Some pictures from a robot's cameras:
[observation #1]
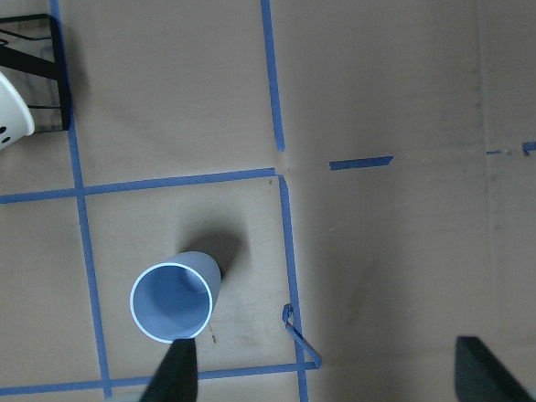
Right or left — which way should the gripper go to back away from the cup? right
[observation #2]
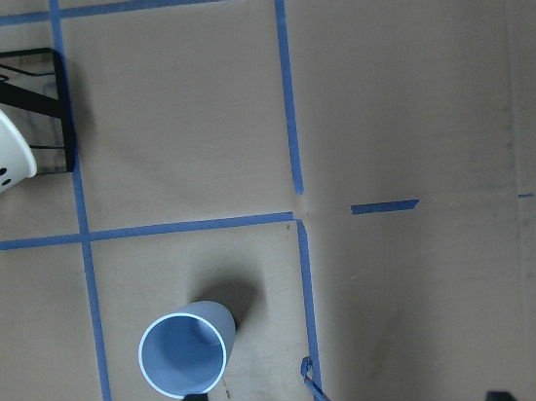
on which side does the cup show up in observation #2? left
